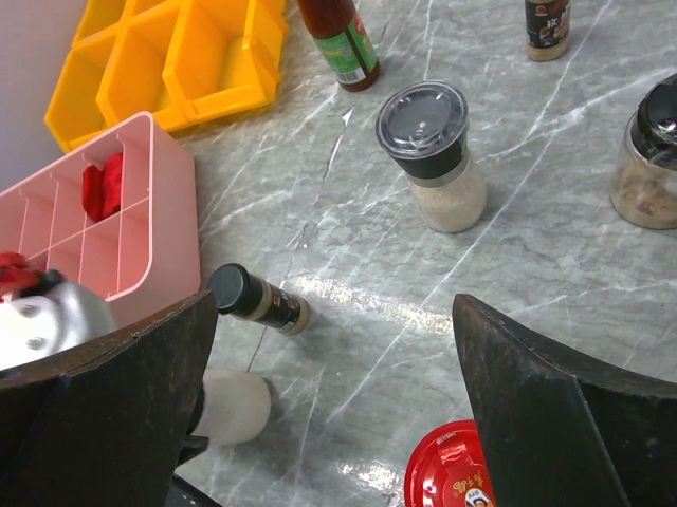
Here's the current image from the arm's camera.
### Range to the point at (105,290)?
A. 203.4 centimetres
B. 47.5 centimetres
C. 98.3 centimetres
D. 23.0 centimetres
B. 47.5 centimetres

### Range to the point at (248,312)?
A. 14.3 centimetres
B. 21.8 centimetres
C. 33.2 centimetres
C. 33.2 centimetres

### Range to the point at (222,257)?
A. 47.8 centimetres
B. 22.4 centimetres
A. 47.8 centimetres

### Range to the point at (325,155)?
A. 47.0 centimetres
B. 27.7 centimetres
A. 47.0 centimetres

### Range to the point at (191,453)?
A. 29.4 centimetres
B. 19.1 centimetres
A. 29.4 centimetres

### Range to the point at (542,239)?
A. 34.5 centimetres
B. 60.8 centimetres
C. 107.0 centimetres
A. 34.5 centimetres

